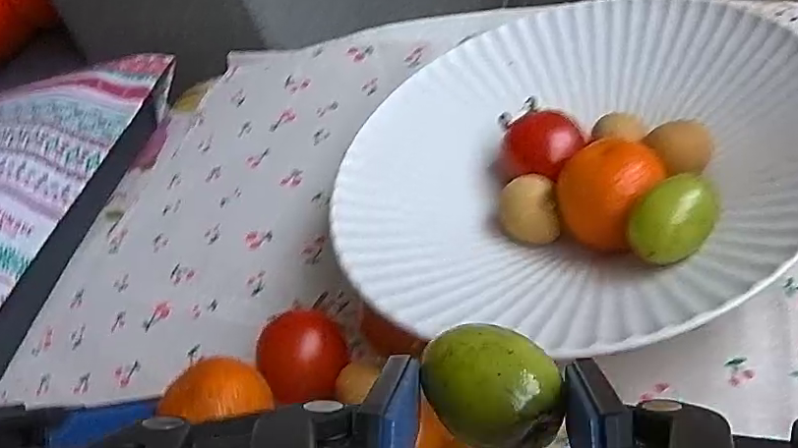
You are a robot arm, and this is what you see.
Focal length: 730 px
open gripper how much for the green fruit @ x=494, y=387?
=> ~29 millimetres.
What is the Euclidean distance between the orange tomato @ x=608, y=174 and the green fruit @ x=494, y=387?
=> ~150 millimetres.
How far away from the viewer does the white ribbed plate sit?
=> ~293 millimetres.
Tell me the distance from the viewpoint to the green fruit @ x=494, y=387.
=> ~132 millimetres.
